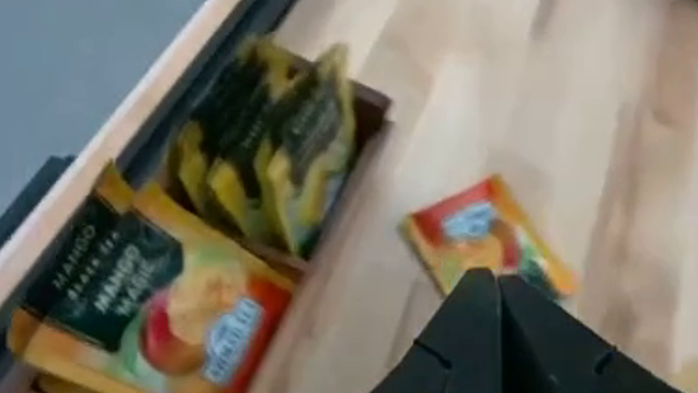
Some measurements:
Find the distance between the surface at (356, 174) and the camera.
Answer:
It's about 26.7 cm away.
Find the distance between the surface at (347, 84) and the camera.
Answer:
It's about 24.8 cm away.
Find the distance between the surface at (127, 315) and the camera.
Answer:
It's about 20.9 cm away.
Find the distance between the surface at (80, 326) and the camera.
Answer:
It's about 20.2 cm away.
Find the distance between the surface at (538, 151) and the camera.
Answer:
It's about 34.8 cm away.
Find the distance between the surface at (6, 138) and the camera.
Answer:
It's about 120.6 cm away.
